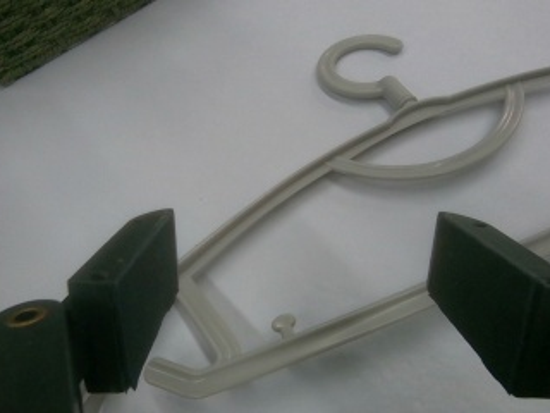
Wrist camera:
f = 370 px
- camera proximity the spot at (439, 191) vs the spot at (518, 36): The spot at (439, 191).
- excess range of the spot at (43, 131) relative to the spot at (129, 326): 0.193 m.
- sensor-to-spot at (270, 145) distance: 0.231 m.
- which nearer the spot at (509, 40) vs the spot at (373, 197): The spot at (373, 197).
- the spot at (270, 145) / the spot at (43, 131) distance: 0.167 m.
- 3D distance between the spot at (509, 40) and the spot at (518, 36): 0.007 m.
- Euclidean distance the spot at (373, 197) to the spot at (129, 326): 0.158 m.
